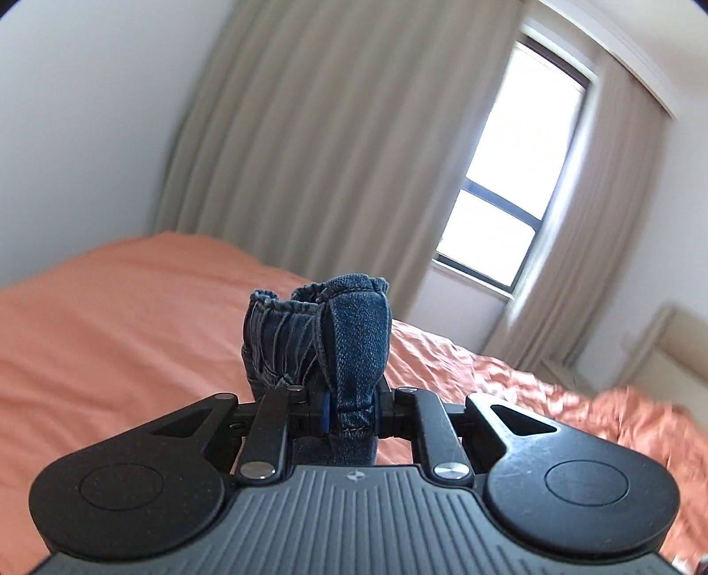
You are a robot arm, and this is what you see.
I want the one farther from the camera, pixel <387, 95> or pixel <332, 357>.
Pixel <387, 95>.
Is pixel <509, 305> set back farther from the camera than pixel <322, 111>?
Yep.
does the camera sit more than 0.6 meters from pixel <617, 222>
Yep.
